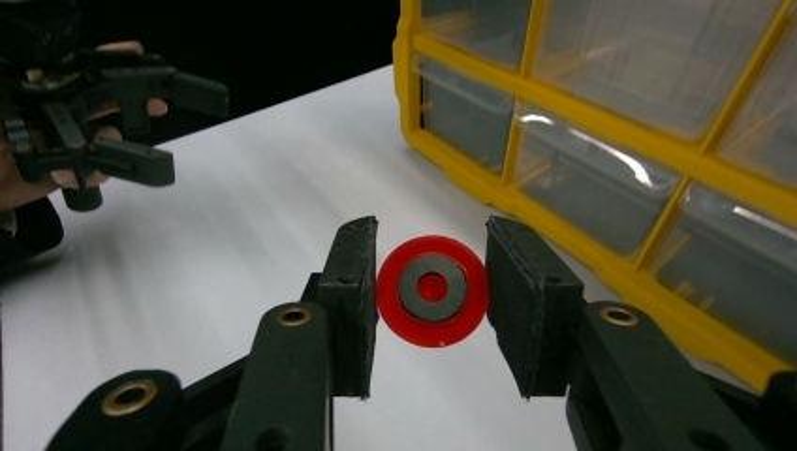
For the red disc, the width is two centimetres.
Seen from the camera, the red disc lies at a depth of nine centimetres.
